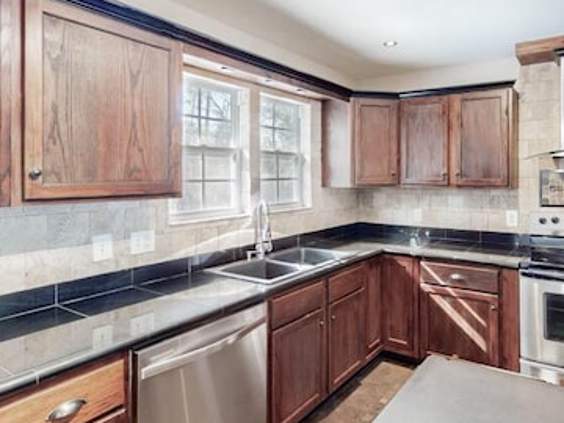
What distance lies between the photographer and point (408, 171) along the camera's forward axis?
3251 mm

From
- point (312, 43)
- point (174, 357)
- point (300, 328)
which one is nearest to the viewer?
point (174, 357)

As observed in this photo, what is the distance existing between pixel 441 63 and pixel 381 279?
1.95 m

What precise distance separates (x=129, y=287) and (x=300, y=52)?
2.02 meters

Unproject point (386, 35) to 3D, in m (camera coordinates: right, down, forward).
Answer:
(0.74, -1.24, 2.59)

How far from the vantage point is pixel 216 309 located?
1.87 m

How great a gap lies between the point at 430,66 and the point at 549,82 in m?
1.03

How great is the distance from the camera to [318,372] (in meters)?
2.52

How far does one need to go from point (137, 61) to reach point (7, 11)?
449mm

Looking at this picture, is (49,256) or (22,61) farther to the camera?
(49,256)

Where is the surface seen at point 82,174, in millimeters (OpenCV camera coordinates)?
(-735, -157, 1723)

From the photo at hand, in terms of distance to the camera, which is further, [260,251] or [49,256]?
[260,251]

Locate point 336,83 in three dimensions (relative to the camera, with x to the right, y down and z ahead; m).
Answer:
(0.49, -1.11, 3.31)

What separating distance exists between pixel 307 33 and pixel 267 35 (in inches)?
11.2

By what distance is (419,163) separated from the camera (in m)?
3.18

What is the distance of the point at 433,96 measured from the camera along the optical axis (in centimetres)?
306

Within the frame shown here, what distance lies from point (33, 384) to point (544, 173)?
3147mm

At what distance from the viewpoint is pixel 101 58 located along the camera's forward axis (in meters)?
1.73

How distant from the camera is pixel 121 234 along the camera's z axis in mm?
2211

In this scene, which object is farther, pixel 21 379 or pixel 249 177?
pixel 249 177

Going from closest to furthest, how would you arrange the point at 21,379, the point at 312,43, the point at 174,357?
the point at 21,379
the point at 174,357
the point at 312,43

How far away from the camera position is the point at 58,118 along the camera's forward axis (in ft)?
5.39

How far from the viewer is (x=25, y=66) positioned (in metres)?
1.55
